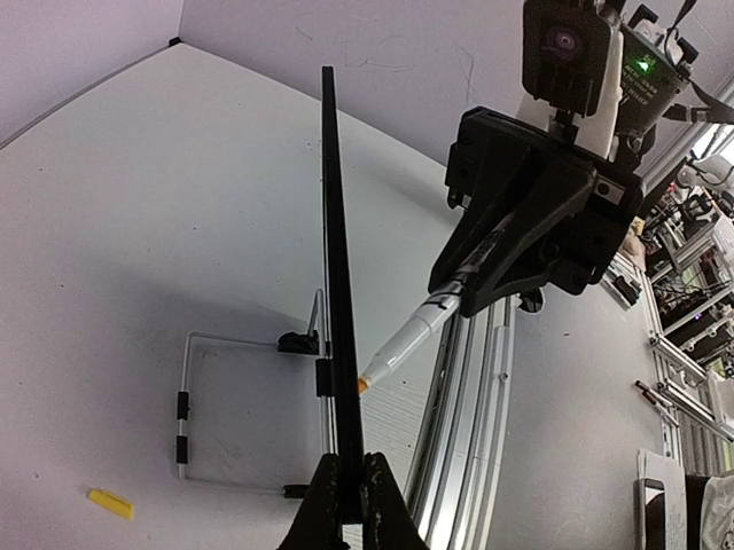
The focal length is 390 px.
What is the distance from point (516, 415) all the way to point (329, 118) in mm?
453

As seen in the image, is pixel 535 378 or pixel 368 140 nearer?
pixel 535 378

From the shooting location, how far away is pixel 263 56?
0.730 meters

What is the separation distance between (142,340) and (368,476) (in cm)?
35.7

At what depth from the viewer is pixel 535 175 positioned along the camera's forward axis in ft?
0.517

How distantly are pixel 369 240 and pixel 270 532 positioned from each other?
1.302 feet

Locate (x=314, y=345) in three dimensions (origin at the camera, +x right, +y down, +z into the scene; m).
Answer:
(-0.046, 0.085, 0.419)

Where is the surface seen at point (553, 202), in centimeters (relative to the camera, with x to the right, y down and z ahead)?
(7.9, -2.6, 14.2)

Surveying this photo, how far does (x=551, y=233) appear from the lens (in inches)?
6.73

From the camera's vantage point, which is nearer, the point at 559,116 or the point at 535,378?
the point at 559,116

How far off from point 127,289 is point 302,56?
0.581m

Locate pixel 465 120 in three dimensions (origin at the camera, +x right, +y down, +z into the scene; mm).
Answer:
(54, -73, 180)

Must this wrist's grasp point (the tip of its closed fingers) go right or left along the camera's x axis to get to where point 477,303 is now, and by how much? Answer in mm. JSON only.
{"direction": "right", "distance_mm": 44}

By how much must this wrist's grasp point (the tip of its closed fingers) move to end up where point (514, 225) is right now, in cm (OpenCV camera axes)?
(6.0, -6.8, 4.7)

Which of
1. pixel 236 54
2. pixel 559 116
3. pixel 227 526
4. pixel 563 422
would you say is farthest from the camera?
pixel 236 54

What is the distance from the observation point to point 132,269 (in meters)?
0.394

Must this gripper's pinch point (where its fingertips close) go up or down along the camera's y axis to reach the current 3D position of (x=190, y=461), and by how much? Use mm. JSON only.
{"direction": "down", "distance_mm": 127}

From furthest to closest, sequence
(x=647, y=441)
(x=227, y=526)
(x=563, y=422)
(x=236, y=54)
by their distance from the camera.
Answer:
(x=236, y=54)
(x=647, y=441)
(x=563, y=422)
(x=227, y=526)

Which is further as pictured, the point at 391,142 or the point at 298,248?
the point at 391,142

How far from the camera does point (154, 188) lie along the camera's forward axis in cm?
47.0

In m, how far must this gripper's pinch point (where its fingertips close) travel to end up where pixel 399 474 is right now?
0.330

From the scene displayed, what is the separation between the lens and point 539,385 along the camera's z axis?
1.662ft

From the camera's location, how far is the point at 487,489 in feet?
1.259

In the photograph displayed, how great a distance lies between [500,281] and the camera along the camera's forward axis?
0.525 ft

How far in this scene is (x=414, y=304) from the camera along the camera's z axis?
0.517 metres

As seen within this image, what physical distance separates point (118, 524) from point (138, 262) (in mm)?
281

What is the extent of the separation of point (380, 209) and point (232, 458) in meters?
0.420
